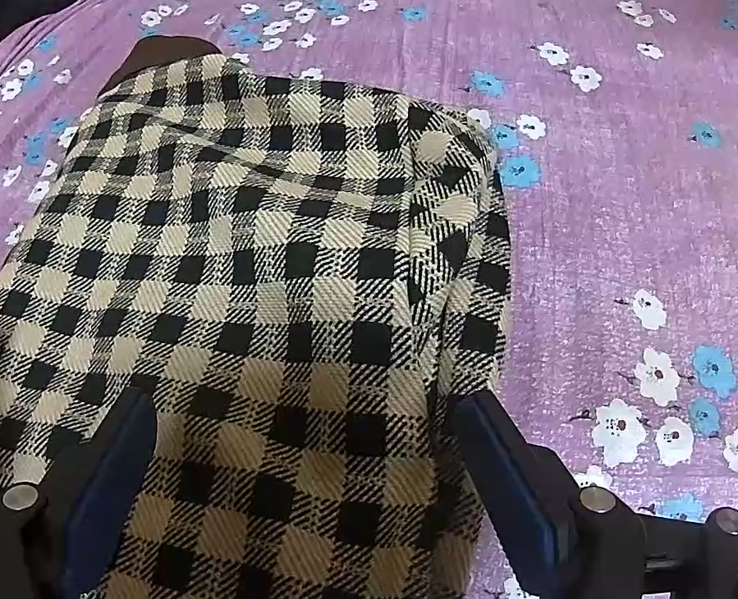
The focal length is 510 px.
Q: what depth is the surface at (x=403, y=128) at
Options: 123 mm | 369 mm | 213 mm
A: 213 mm
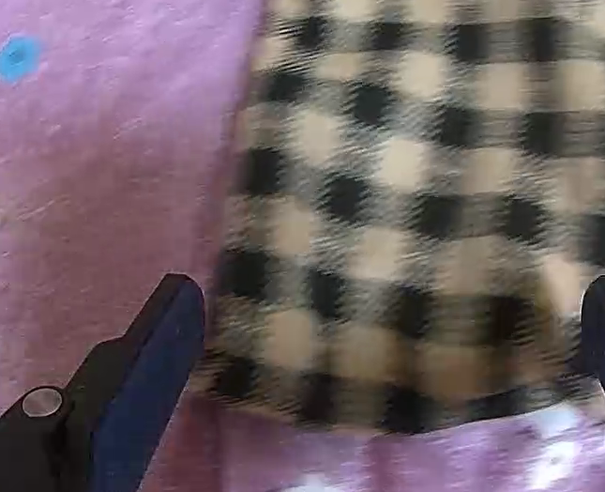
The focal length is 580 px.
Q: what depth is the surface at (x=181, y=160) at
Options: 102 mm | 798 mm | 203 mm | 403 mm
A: 203 mm
